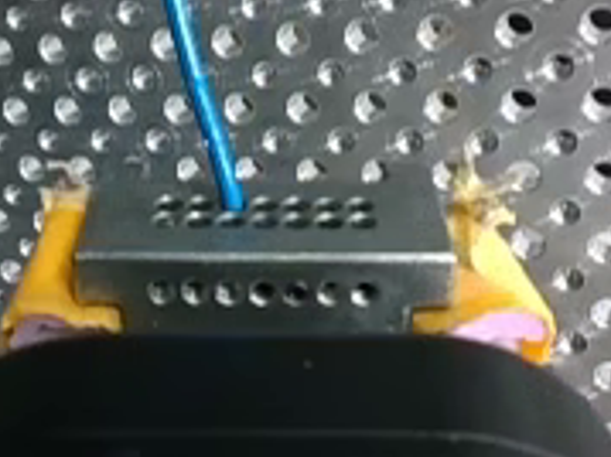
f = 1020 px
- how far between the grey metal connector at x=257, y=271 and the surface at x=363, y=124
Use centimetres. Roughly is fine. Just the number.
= 17
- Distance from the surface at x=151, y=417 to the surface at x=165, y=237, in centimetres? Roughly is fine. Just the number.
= 4
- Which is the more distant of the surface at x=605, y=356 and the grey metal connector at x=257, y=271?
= surface at x=605, y=356
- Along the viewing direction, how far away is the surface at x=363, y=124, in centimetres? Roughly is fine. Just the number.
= 29
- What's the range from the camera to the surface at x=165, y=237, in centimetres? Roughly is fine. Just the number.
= 12
